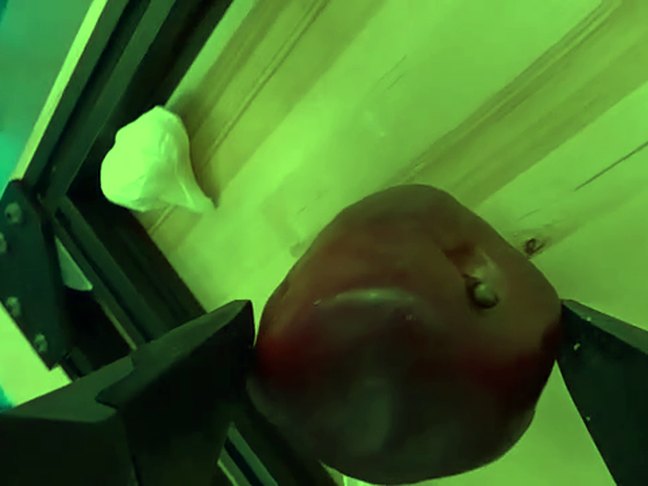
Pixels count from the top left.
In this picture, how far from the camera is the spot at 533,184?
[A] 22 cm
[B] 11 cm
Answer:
[B]
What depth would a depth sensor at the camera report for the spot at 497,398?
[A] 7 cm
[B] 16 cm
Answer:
[A]
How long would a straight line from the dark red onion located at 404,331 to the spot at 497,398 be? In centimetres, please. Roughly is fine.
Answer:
2 cm
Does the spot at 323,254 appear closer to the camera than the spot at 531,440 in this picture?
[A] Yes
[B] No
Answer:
[A]
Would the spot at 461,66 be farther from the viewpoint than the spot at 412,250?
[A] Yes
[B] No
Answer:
[A]
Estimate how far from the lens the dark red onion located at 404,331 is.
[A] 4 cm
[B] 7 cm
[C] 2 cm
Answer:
[B]
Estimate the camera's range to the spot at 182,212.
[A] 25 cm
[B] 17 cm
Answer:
[B]
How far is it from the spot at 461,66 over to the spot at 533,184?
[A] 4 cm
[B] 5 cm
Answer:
[A]
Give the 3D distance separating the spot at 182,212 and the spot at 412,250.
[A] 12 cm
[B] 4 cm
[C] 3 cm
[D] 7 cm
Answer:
[A]
